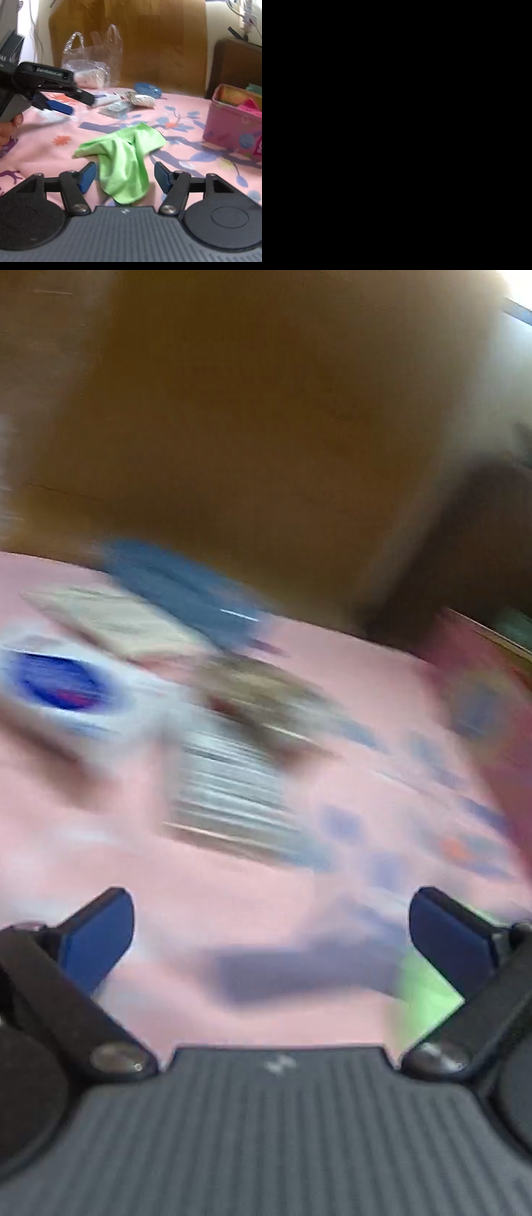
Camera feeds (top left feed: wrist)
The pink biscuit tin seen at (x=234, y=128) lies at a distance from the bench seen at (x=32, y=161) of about 26.0 centimeters.
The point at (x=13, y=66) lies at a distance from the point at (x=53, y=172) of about 13.7 centimeters.
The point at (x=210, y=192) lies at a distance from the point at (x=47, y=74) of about 17.1 centimeters.
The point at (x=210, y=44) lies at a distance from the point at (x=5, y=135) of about 57.7 centimeters.
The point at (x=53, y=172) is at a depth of 13.6 centimeters.
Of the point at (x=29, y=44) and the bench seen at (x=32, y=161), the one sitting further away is the point at (x=29, y=44).
